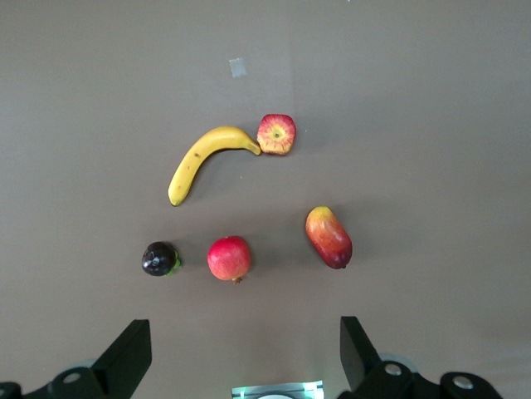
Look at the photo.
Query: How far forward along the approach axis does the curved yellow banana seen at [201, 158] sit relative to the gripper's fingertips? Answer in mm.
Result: 396
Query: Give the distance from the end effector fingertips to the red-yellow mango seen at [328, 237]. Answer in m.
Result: 0.416
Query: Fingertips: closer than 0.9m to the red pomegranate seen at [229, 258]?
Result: yes
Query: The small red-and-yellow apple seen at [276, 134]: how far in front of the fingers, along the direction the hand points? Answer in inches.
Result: 14.4
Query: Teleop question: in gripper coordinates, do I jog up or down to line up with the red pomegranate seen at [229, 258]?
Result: down
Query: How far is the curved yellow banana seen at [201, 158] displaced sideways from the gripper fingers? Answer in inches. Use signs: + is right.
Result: -4.1
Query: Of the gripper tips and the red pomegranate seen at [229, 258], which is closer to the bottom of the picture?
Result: the gripper tips
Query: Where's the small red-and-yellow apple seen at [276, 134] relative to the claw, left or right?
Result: right
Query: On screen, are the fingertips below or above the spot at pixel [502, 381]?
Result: above
